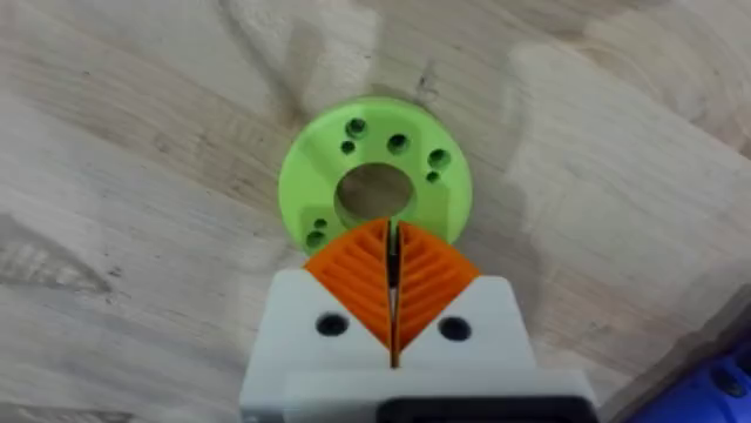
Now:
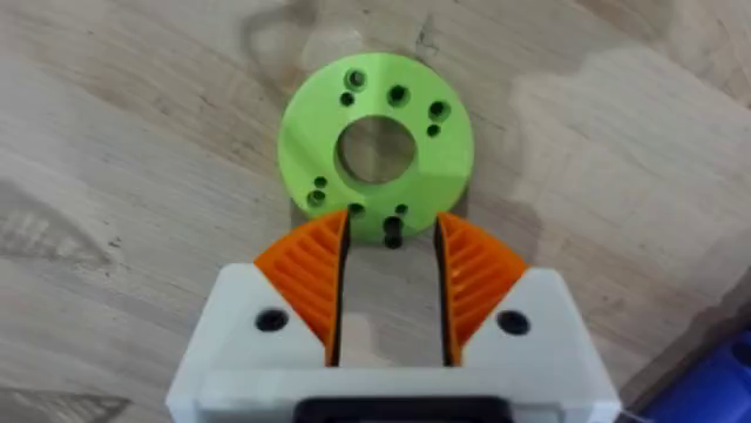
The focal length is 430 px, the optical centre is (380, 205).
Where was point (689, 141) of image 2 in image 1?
[680, 183]
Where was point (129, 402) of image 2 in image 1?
[132, 416]
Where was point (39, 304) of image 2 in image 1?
[40, 329]
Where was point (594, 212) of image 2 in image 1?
[585, 246]
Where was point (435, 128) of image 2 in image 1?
[435, 175]
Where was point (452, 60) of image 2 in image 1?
[452, 104]
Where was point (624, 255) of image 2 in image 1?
[613, 286]
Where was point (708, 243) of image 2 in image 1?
[692, 276]
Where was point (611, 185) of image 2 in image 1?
[604, 222]
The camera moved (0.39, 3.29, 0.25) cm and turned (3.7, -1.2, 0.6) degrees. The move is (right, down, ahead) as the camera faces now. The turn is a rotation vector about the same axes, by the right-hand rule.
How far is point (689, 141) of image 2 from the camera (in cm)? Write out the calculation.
Same point in image 1: (680, 183)
Lens distortion: small
Corrected for the turn = (680, 183) rotated by (-3.7, 1.2, -0.6) degrees = (693, 207)
Disparity in y = 207 − 141 = 66 px
Pixels from centre = 207 − 205 = 2 px
Depth = (focal length × move down − pixels from centre × move ahead) / disparity = (430 × 3.29 − 2 × 0.25) / 66 = (1414.7 − 0.5) / 66 = 1414.2 / 66 = 21.4 cm
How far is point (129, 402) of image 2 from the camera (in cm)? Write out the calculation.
Same point in image 1: (132, 416)
Lens distortion: small
Corrected for the turn = (132, 416) rotated by (-3.7, 1.2, -0.6) degrees = (138, 451)
Disparity in y = 451 − 402 = 49 px
Pixels from centre = 451 − 205 = 246 px
Depth = (focal length × move down − pixels from centre × move ahead) / disparity = (430 × 3.29 − 246 × 0.25) / 49 = (1414.7 − 61.5) / 49 = 1353.2 / 49 = 27.6 cm
